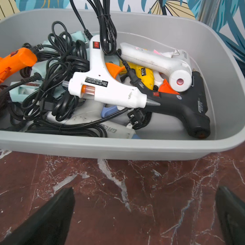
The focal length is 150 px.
The approach depth from the fingertips to the box at (118, 146) is about 60 mm.
The sideways correction needed to align the end effector with the box at (118, 146) is 27 mm to the left.
